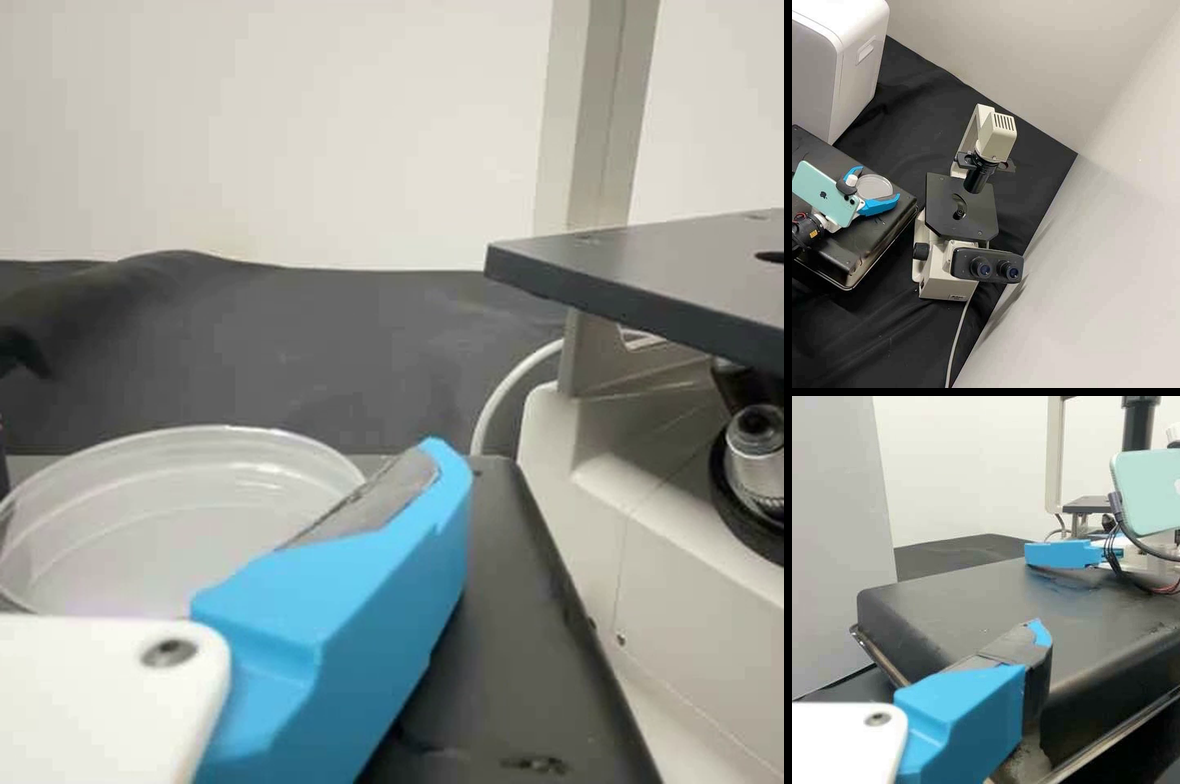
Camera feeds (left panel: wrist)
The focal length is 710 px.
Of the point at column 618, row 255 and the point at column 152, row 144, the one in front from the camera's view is the point at column 618, row 255.
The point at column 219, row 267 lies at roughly 104 cm from the camera.
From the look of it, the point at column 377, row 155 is 106 cm from the camera.
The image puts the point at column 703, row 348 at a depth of 18 cm.
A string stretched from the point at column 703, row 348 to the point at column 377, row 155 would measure 95 cm.
